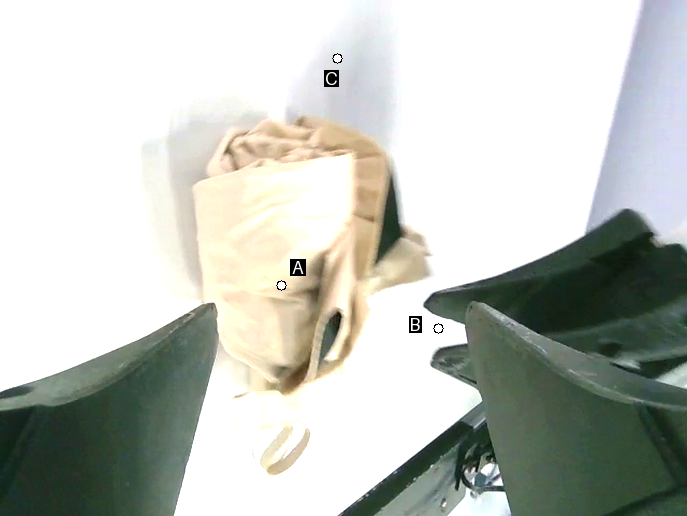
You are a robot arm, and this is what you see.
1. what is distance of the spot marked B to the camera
~39.8 cm.
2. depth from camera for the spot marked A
~17.8 cm.
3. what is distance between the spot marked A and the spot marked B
~25.4 cm.
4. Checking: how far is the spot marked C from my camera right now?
~23.2 cm.
